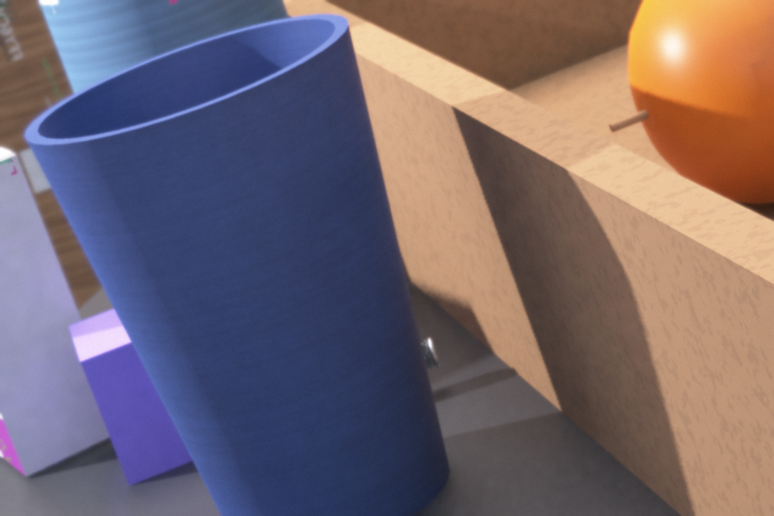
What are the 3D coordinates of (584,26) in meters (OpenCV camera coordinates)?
(0.070, -0.082, 0.842)

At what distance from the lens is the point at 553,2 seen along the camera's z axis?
2.746ft

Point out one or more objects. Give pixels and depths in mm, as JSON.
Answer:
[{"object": "cup", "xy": [257, 267], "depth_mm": 489}]

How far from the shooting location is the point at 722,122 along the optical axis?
59.5cm

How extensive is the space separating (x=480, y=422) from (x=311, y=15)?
10.4 cm

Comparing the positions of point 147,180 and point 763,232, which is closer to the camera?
point 763,232

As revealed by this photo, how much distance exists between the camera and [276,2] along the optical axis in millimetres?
683

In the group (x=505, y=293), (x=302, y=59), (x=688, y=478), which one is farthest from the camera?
(x=505, y=293)

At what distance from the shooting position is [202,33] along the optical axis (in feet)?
2.173

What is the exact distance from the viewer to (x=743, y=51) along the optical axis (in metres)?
0.589

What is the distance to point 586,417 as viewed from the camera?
20.67 inches

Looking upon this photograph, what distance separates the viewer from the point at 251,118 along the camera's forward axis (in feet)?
1.573

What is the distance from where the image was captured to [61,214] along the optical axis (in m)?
3.446

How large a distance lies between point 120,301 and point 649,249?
0.134 meters

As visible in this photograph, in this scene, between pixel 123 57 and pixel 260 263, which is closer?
pixel 260 263

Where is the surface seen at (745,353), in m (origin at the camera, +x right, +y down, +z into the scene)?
(0.059, 0.016, 0.390)

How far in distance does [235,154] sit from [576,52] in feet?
1.243

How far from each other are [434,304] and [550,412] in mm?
108
